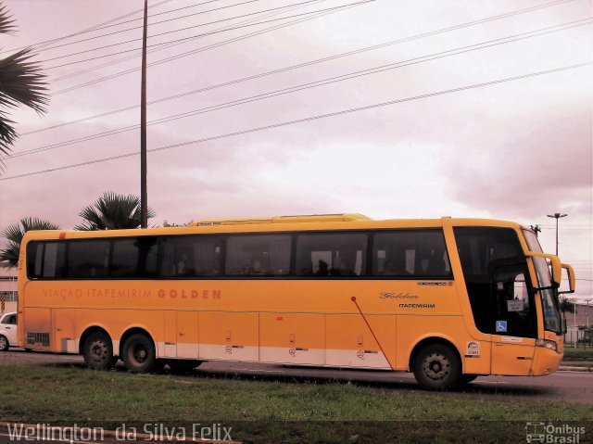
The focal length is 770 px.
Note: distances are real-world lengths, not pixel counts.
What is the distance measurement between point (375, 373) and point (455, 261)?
5954 millimetres

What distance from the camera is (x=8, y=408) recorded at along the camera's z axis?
12.2 metres

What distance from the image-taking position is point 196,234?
19.2 metres

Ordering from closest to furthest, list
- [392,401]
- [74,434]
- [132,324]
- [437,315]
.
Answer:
[74,434]
[392,401]
[437,315]
[132,324]

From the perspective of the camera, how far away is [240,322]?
60.4ft

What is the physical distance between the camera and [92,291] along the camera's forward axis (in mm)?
20531

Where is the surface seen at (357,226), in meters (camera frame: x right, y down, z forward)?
(1.37, 0.10, 17.48)

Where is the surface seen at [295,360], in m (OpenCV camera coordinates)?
(-0.03, 3.15, 17.70)

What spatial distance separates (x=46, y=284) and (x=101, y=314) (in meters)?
2.07

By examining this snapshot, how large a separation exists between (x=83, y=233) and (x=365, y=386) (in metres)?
9.10

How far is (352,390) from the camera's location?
13.8 m

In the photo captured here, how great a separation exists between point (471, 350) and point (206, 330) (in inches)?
257

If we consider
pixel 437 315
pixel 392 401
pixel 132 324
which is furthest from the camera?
pixel 132 324

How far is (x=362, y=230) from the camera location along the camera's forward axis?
17.4m

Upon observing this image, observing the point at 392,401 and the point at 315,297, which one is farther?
the point at 315,297

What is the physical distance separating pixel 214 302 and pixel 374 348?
13.9ft

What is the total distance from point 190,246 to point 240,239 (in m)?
1.48

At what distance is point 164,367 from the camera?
22.1 m

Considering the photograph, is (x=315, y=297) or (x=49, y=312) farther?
(x=49, y=312)

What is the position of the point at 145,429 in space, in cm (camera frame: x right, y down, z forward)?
(-199, 274, 1024)

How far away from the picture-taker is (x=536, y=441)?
9070mm

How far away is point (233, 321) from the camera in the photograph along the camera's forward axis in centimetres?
1848

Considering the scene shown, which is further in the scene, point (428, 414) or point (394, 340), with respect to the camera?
point (394, 340)
